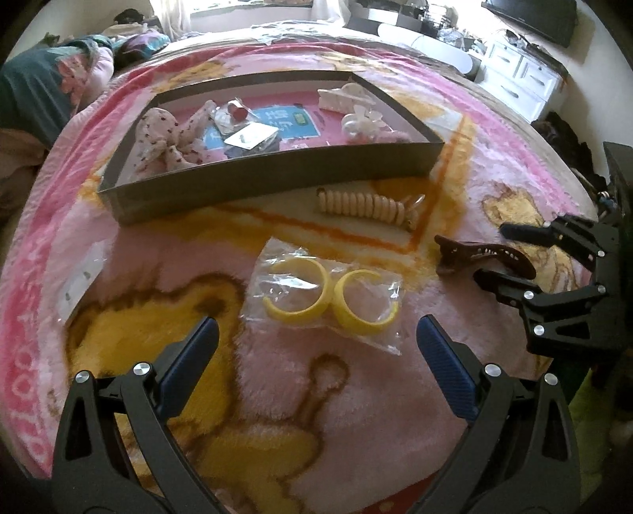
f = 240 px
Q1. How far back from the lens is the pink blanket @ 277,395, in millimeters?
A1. 103 millimeters

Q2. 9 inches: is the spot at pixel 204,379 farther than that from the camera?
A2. no

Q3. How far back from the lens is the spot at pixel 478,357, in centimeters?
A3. 12.4 centimeters

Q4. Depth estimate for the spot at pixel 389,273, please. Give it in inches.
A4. 5.6 inches

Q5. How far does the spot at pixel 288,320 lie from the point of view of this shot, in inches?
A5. 4.5 inches

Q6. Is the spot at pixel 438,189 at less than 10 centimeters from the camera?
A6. no

